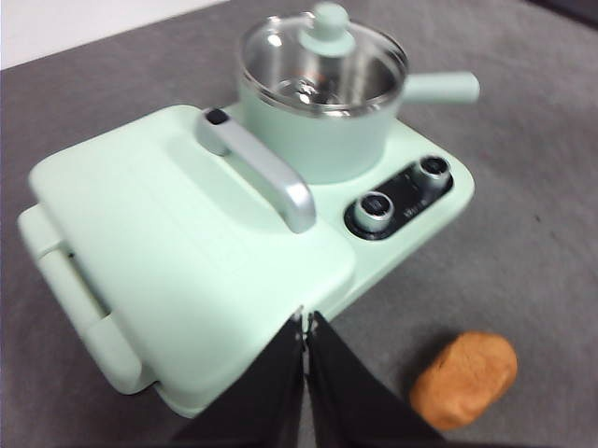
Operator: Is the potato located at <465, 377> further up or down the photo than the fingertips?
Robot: down
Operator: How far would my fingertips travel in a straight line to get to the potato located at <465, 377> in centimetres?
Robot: 24.1 cm
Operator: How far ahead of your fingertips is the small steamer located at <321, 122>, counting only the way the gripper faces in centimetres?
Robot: 25.1 cm
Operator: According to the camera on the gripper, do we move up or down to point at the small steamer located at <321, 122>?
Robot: up
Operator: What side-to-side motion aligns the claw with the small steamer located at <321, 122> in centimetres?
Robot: 1.2 cm right
